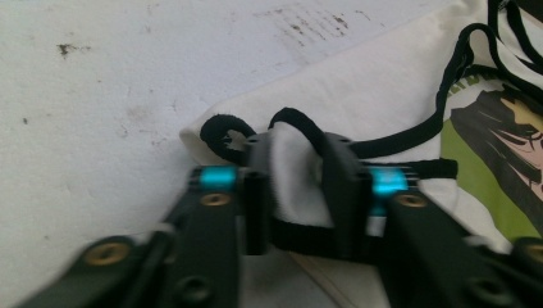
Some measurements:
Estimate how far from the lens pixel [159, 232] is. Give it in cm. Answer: I'd say 7 centimeters.
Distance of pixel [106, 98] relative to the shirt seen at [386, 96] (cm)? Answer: Best guess: 15 centimeters.
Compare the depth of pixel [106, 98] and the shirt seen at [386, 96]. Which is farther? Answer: That's the shirt seen at [386, 96].
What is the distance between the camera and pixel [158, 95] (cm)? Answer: It's roughly 13 centimeters from the lens.
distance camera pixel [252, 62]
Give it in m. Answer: Approximately 0.16 meters.
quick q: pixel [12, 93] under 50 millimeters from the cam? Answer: no
